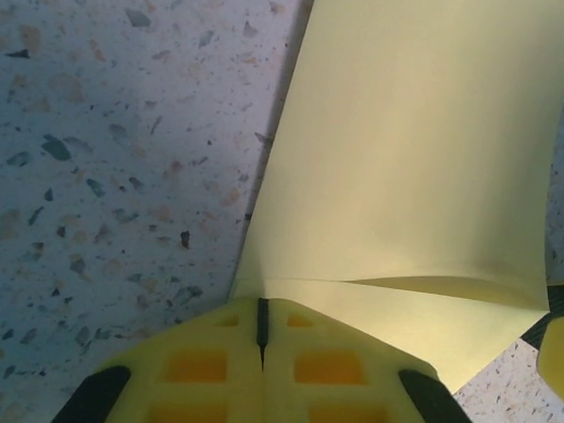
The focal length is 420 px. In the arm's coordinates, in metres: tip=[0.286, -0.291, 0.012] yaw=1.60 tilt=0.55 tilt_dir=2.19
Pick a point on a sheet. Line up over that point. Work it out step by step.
Sheet: pixel (421, 125)
Where the gripper would land: (259, 317)
Error right in the picture ~ 0.045 m
Error up in the picture ~ 0.042 m
Picture right, in the arm's axes = (cos(yaw), sin(yaw)) = (cos(1.60), sin(1.60)) = (-0.029, 1.000)
Picture up, in the arm's axes = (-sin(yaw), cos(yaw)) = (-1.000, -0.029)
Move = error right * picture right + error up * picture up = 0.045 * (-0.029, 1.000) + 0.042 * (-1.000, -0.029) = (-0.043, 0.044) m
Target = tip + move = (0.286, -0.291) + (-0.043, 0.044) = (0.243, -0.247) m
Distance to move = sqrt((-0.043)**2 + 0.044**2) = 0.062 m
Lined up before the move (within 0.02 m)? 0.062 >= 0.02, so no
